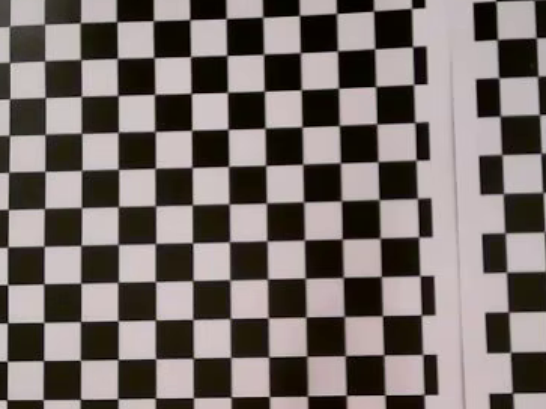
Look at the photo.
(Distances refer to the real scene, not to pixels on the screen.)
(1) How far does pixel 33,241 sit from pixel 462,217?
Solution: approximately 7.3cm
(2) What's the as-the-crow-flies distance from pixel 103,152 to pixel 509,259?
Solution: approximately 7.2cm
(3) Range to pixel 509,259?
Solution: approximately 8.3cm
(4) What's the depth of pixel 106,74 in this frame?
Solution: approximately 9.6cm
